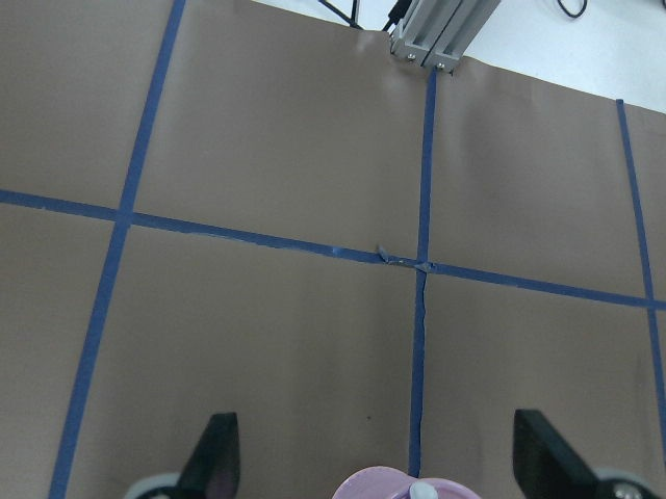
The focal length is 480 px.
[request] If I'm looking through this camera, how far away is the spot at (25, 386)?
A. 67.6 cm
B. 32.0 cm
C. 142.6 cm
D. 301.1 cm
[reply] B
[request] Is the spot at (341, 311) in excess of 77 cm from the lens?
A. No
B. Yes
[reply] A
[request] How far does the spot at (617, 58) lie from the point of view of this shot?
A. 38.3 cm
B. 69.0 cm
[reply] B
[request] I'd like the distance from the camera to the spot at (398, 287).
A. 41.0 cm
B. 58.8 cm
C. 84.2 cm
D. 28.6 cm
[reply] A
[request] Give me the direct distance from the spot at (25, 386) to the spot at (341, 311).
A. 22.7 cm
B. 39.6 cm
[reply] A
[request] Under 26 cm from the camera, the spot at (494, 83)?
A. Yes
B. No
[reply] B
